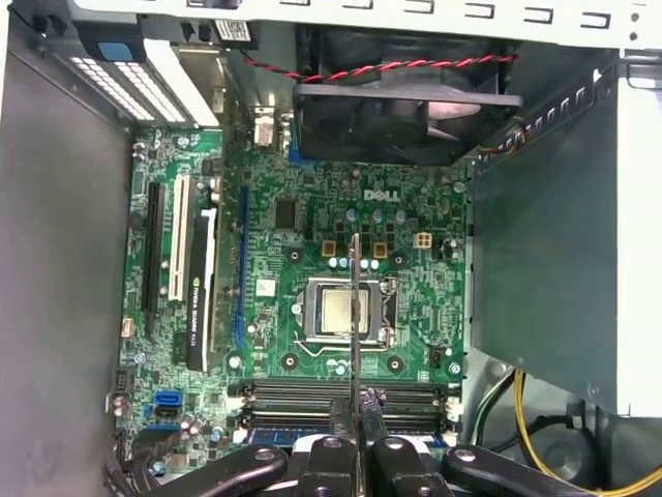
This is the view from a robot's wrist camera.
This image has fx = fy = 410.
1. So is the processor socket at 341,312 further from the camera than 70 centimetres, would you say?
no
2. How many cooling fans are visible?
There is one cooling fan.
3. Does the camera see point 401,255 from a shorter distance than point 397,123?
no
4. Roughly how far is point 397,123 from point 488,232 in the actual scene (cm)? Reply in plain English.
The estimated distance from point 488,232 to point 397,123 is 13.2 centimetres.
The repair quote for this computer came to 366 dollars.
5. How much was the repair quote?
366 dollars
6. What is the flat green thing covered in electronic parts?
Motherboard
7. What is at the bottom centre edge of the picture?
It is a black gripper.
8. Depth of point 488,232 minus depth of point 482,69 (cm)? Reply in plain English.
The front-to-back separation from point 482,69 back to point 488,232 is 12.4 centimetres.
